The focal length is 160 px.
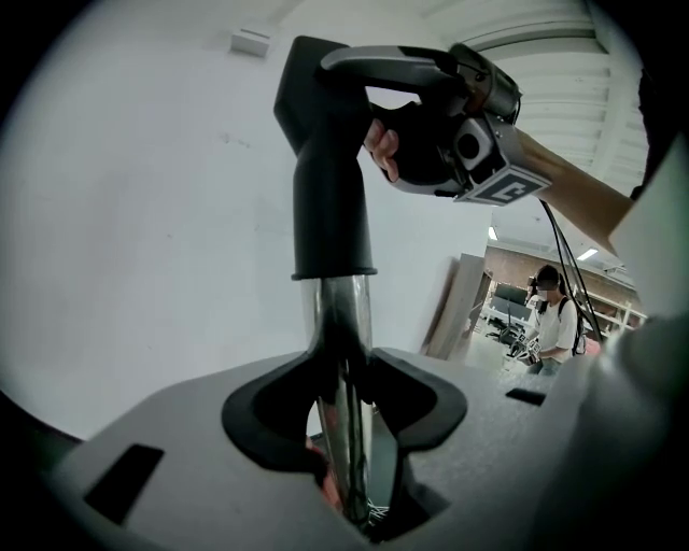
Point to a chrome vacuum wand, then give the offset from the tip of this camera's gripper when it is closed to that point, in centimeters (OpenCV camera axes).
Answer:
(341, 356), offset (-1.0, -0.5, -2.2)

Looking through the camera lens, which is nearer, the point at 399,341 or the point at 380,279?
the point at 380,279

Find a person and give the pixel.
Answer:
(553, 318)

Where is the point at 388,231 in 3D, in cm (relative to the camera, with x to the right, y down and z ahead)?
(13.1, -12.8, 47.3)

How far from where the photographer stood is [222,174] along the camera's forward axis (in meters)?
0.219

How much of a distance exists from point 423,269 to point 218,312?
27.60 inches

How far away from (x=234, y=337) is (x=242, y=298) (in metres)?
0.093

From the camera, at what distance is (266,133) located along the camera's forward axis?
234 millimetres

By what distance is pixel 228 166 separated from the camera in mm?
220

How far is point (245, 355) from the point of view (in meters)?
0.321

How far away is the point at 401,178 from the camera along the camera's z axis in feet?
0.404

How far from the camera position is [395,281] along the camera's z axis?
551 mm

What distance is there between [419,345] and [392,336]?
34.3 centimetres

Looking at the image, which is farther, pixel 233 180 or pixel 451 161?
pixel 233 180

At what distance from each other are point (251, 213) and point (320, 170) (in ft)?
0.820

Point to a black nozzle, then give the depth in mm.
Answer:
(327, 160), 81 mm

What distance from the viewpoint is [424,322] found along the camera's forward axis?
0.788 m

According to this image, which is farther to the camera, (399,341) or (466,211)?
(466,211)

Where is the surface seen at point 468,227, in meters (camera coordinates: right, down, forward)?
(0.827, -0.310, 0.907)

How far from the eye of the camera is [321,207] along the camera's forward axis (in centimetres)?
8.4
